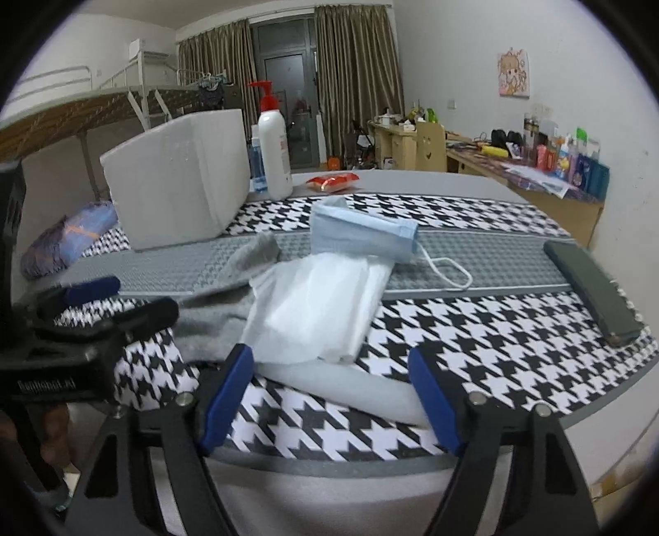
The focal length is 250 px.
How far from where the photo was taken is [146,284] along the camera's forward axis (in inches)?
9.02

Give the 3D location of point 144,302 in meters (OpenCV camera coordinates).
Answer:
(-0.187, 0.022, 0.204)

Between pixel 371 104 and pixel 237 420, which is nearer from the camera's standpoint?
pixel 237 420

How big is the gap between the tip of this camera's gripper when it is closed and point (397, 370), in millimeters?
42

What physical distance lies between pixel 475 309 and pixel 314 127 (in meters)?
3.96

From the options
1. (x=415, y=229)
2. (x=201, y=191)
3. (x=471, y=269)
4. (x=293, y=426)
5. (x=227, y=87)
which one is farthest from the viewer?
(x=227, y=87)

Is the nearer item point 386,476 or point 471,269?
point 386,476

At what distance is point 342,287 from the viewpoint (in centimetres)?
18.3

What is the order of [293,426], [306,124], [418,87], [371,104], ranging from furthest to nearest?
[306,124] > [371,104] > [418,87] > [293,426]

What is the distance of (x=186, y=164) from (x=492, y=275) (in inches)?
13.30

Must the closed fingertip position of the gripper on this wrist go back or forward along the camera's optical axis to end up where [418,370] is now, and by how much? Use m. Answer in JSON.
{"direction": "back", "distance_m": 0.038}

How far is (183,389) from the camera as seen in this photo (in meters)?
0.13

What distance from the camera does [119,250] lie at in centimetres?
32.0

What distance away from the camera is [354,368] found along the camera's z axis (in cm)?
13.2

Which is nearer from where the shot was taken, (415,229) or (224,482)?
(224,482)

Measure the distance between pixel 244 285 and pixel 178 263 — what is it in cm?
13.0

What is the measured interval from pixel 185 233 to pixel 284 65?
400.1cm

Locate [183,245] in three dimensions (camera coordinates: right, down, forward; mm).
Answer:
(-195, -47, 293)

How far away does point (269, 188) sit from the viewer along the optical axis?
0.37 m

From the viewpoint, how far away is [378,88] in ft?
9.14

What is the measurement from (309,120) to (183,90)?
6.593 feet

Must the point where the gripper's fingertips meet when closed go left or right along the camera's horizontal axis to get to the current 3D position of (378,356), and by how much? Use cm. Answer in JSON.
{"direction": "right", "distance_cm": 2.9}

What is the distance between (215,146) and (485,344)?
0.35 m

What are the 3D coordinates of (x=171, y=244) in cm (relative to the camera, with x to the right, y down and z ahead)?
(-21.6, -4.9, 29.4)

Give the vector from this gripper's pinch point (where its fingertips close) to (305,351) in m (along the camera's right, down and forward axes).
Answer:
(-0.015, 0.003, 0.009)

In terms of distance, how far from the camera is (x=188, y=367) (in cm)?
14.6

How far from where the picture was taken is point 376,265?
20.8 centimetres
